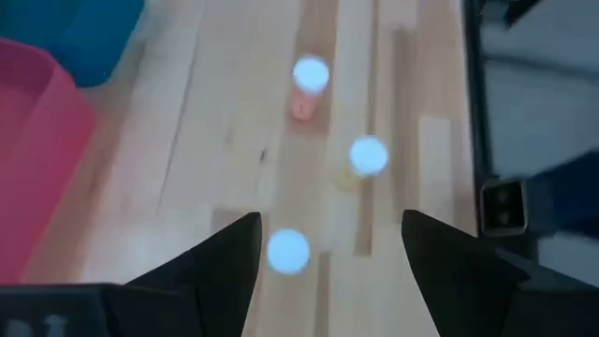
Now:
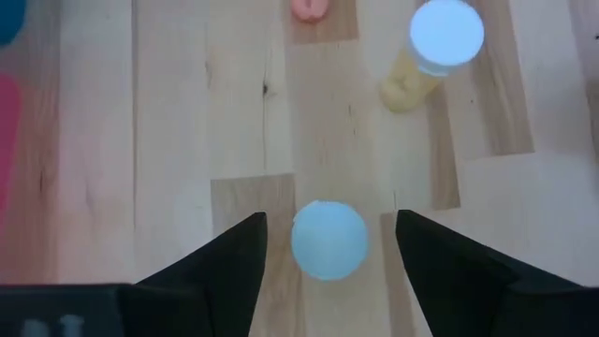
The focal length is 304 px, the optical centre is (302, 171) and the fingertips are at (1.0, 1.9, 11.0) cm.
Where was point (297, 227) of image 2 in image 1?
[269, 244]
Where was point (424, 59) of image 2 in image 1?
[355, 166]
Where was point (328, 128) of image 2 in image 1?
[298, 189]
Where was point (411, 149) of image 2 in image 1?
[346, 213]
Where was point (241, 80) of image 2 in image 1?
[249, 148]
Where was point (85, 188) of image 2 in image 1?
[123, 195]
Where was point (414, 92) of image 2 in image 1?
[350, 180]
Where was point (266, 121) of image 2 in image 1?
[259, 176]
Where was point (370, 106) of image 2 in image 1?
[326, 181]
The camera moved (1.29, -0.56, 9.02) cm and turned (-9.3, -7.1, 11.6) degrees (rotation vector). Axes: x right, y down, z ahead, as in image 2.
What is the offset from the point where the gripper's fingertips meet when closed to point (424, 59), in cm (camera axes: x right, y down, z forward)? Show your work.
Match in image 1: (355, 166)
Lens distortion: small
Corrected for the turn = (355, 166) rotated by (9.3, 7.1, -11.6) degrees = (389, 100)
Disparity in y = 100 - 59 = 41 px
Pixels from centre = 100 - 171 = -71 px
Depth = (focal length * move down - pixels from centre * move ahead) / disparity = (304 * (-0.56) - (-71) * 9.02) / 41 = (-170.24 - (-640.42)) / 41 = 470.18 / 41 = 11.5 cm
Right of the camera = (x - centre x) * depth / focal length = (424 - 302) * 11.5 / 304 = 4.6 cm
Down from the camera = (y - centre y) * depth / focal length = (59 - 171) * 11.5 / 304 = -4.2 cm
From the fingertips = (right, down, depth) - fingertips = (4.6, -4.2, 11.5) - (1.0, 1.9, 11.0) = (3.6, -6.1, 0.5) cm
Would closing now pinch that exact spot? no
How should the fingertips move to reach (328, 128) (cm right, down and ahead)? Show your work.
Match in image 1: (298, 189)
Lens distortion: small
Corrected for the turn = (298, 189) rotated by (9.3, 7.1, -11.6) degrees = (334, 136)
Disparity in y = 136 - 128 = 8 px, too small to triangulate
Estimated depth ~ 16.8 cm
Right of the camera = (x - centre x) * depth / focal length = (328 - 302) * 16.8 / 304 = 1.4 cm
Down from the camera = (y - centre y) * depth / focal length = (128 - 171) * 16.8 / 304 = -2.4 cm
From the fingertips = (right, down, depth) - fingertips = (1.4, -2.4, 16.8) - (1.0, 1.9, 11.0) = (0.4, -4.3, 5.8) cm
Would closing now pinch that exact spot? no
